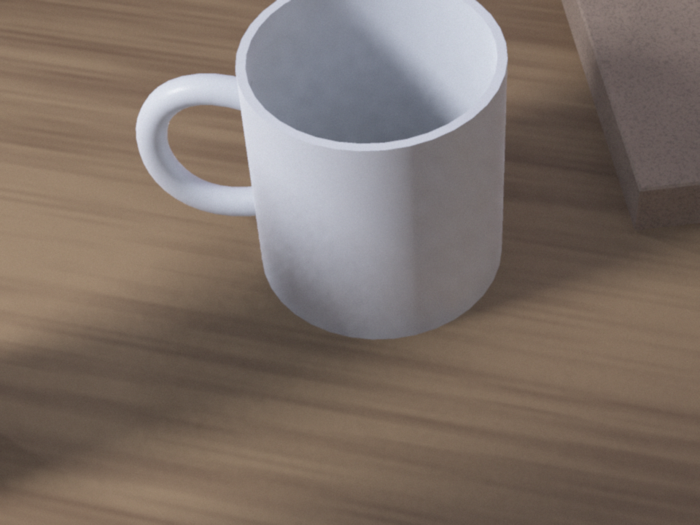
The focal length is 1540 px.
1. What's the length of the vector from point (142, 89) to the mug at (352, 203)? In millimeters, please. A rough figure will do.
164 mm.
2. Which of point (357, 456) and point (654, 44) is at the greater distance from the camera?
Point (654, 44).
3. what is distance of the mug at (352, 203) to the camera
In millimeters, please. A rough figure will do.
456 mm.
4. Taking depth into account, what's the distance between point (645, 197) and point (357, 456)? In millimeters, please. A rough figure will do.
133 mm.
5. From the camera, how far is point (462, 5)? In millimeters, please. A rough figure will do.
483 mm.
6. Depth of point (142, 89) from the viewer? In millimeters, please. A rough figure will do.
590 mm.
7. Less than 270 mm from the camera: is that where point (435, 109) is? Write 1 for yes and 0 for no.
0
